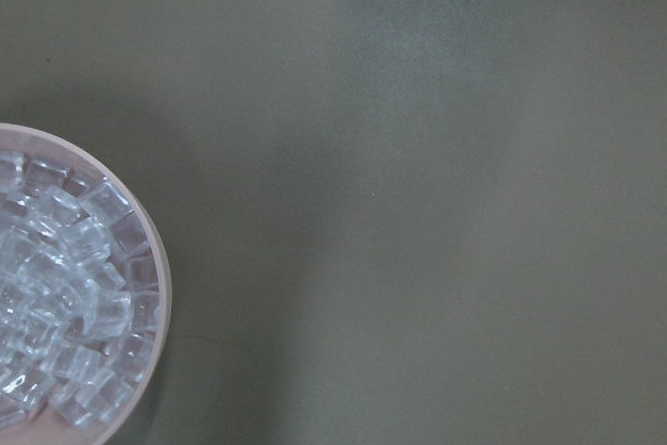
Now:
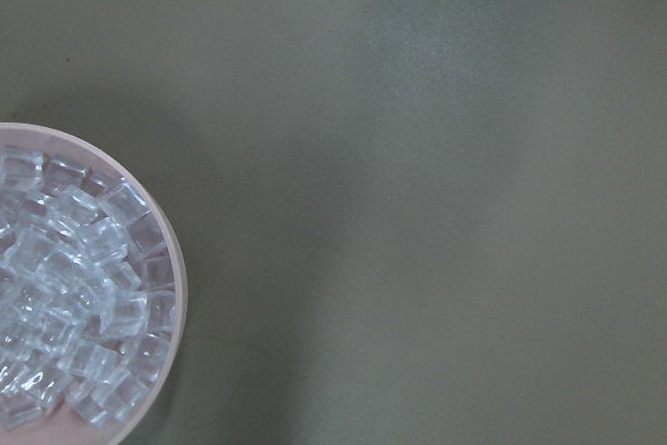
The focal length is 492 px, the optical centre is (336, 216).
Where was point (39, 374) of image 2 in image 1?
[22, 376]
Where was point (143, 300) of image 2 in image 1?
[126, 300]
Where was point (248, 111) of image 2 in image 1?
[231, 110]
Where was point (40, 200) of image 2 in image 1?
[21, 201]
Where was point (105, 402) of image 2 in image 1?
[89, 404]
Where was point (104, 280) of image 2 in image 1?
[87, 281]
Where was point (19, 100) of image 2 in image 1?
out of view
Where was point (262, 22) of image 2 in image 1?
[244, 21]
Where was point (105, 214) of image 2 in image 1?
[87, 214]
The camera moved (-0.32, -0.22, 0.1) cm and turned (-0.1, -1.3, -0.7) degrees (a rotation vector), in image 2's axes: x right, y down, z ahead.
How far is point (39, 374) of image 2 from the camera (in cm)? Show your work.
In image 1: (22, 376)
Lens distortion: small
Corrected for the turn = (22, 376) rotated by (0.1, 1.3, 0.7) degrees = (36, 369)
Shift in y = 369 − 374 = -5 px, too small to triangulate
Depth ≈ 30.3 cm
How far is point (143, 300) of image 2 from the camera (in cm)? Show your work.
In image 1: (126, 300)
Lens distortion: small
Corrected for the turn = (126, 300) rotated by (0.1, 1.3, 0.7) degrees = (138, 296)
Shift in x = 138 − 143 = -5 px, too small to triangulate
Depth ≈ 30.9 cm
